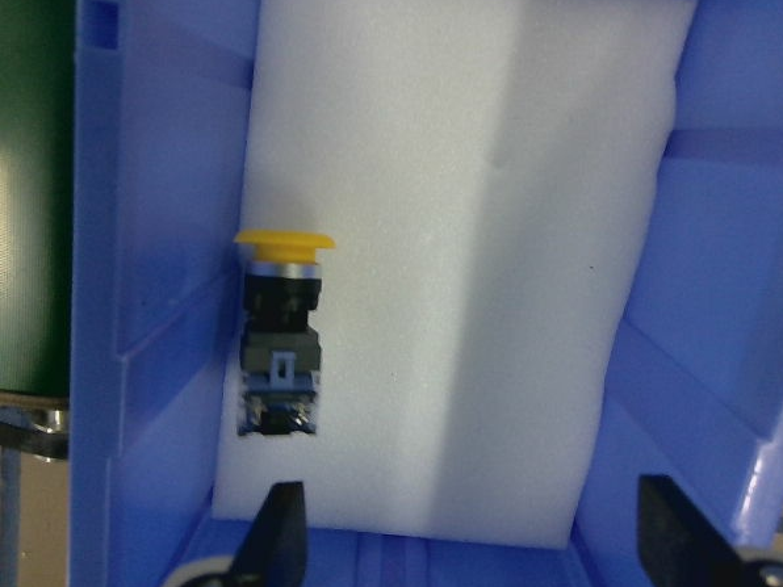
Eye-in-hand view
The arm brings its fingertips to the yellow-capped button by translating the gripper 2.6 inches left, 2.4 inches up and 3.0 inches forward.
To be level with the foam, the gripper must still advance 3.9 inches.
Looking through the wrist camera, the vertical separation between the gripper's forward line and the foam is 4.5 inches up.
